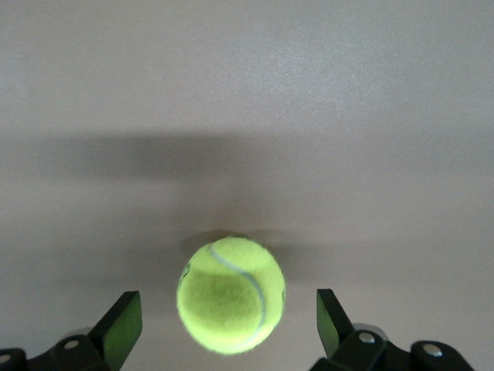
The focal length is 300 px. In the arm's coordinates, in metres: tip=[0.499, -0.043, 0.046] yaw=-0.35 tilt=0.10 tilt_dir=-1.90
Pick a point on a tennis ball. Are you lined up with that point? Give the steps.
Tennis ball: pixel (230, 291)
Where the gripper would land: (229, 295)
Error right in the picture ≈ 0.001 m
Error up in the picture ≈ 0.003 m
Picture right, in the arm's axes = (cos(yaw), sin(yaw)) = (cos(-0.35), sin(-0.35)) = (0.939, -0.343)
Picture up, in the arm's axes = (-sin(yaw), cos(yaw)) = (0.343, 0.939)
Move = error right * picture right + error up * picture up = 0.001 * (0.939, -0.343) + 0.003 * (0.343, 0.939) = (0.002, 0.002) m
New position = tip + move = (0.499, -0.043) + (0.002, 0.002) = (0.501, -0.041) m
Length of the move = sqrt(0.002^2 + 0.002^2) = 0.003 m
Lined up (within 0.02 m)? 0.003 < 0.02, so yes
